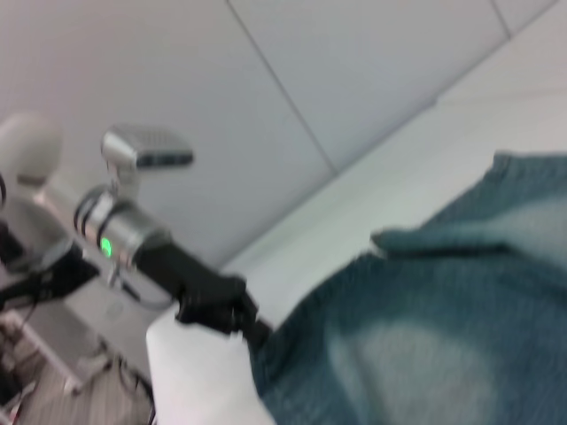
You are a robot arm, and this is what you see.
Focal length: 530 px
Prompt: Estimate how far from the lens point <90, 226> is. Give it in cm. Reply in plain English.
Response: In camera coordinates, point <90, 226> has a depth of 57.0cm.

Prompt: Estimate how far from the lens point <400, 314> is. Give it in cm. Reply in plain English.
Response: In camera coordinates, point <400, 314> has a depth of 45.6cm.

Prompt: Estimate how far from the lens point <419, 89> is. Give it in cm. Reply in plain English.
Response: In camera coordinates, point <419, 89> has a depth of 94.9cm.

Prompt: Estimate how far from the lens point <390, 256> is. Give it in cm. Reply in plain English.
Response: In camera coordinates, point <390, 256> has a depth of 54.3cm.

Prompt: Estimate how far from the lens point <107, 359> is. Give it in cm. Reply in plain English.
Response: In camera coordinates, point <107, 359> has a depth of 274.4cm.

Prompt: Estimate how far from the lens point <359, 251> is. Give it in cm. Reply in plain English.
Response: In camera coordinates, point <359, 251> has a depth of 62.1cm.

